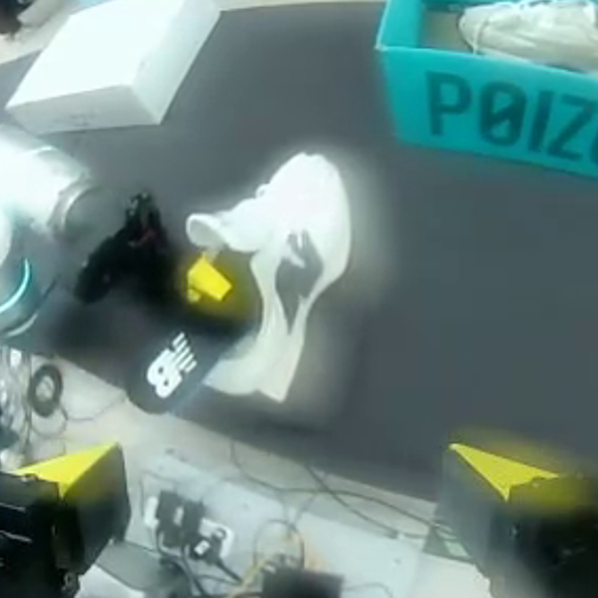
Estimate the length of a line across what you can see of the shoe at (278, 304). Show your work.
Physical size ~ 20.9 cm
Edge pixels: (264, 187), (289, 386)
Apparent size = sqrt((289 - 264)**2 + (386 - 187)**2) = 201 px
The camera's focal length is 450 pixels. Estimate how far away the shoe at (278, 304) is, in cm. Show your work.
Distance from the camera = focal length * physical size / apparent size = 450 * 20.9 / 201 = 46.8 cm
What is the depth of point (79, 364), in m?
0.572
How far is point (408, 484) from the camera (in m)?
0.403
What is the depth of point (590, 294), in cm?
40.2
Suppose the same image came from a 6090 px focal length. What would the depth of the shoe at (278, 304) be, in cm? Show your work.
Distance from the camera = focal length * physical size / apparent size = 6090 * 20.9 / 201 = 633.2 cm
